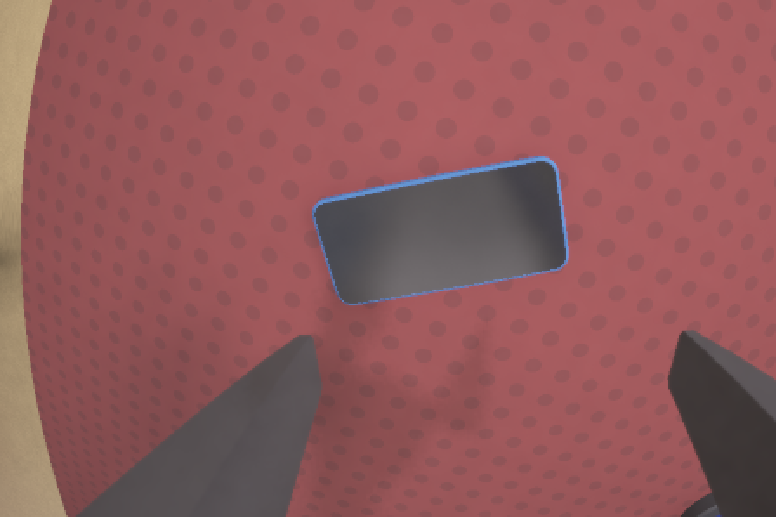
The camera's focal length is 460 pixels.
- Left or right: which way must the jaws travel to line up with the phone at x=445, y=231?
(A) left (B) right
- (A) left
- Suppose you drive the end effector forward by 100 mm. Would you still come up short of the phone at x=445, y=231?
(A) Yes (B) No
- (A) Yes
